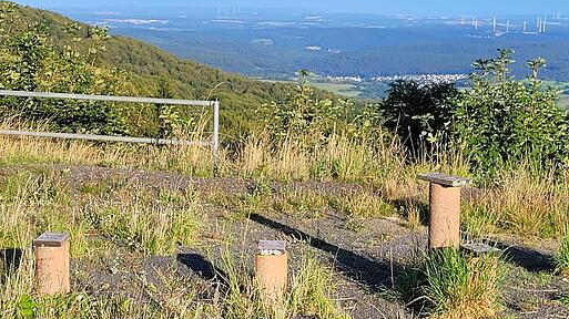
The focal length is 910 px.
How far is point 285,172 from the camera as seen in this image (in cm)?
1105

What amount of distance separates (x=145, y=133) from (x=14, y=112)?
3746 mm

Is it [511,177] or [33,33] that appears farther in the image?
[33,33]

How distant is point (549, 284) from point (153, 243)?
2.94 meters

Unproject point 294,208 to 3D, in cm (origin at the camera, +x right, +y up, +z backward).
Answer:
(10, -49, -895)

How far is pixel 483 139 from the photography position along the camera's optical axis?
11.1m

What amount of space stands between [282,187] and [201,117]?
3.25m

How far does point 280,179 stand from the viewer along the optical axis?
1076 cm

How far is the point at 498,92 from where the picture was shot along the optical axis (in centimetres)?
1132

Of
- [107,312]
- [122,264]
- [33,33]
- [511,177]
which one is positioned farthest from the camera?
[33,33]

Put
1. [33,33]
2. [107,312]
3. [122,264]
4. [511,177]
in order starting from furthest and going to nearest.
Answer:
[33,33] > [511,177] > [122,264] > [107,312]

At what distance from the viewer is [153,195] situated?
30.6 feet

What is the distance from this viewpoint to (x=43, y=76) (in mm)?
16288

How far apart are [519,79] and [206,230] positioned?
18.6 feet

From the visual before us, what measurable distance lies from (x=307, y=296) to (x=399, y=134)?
10.2m

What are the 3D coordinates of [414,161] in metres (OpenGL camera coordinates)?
(1.64, -0.02, -11.44)

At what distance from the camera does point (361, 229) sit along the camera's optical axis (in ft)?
26.5

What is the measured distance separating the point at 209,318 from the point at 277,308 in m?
0.42

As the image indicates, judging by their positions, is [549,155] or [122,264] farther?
[549,155]

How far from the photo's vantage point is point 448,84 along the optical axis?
1571cm

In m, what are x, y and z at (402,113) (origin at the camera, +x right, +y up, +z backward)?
(2.04, 0.80, -15.72)

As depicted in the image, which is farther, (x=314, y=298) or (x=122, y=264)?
(x=122, y=264)

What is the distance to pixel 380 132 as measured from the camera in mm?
12657
